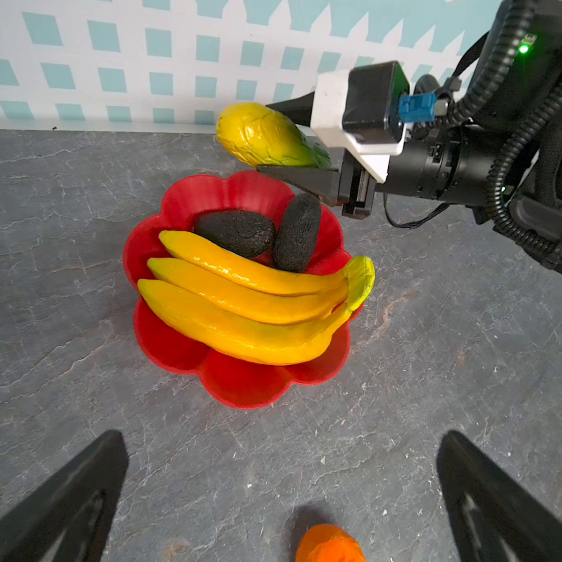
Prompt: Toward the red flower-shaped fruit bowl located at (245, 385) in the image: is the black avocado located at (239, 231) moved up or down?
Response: Down

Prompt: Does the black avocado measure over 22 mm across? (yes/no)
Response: Yes

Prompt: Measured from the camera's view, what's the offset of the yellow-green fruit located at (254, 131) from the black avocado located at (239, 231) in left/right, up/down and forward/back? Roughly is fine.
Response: 24 mm right, 62 mm up and 95 mm back

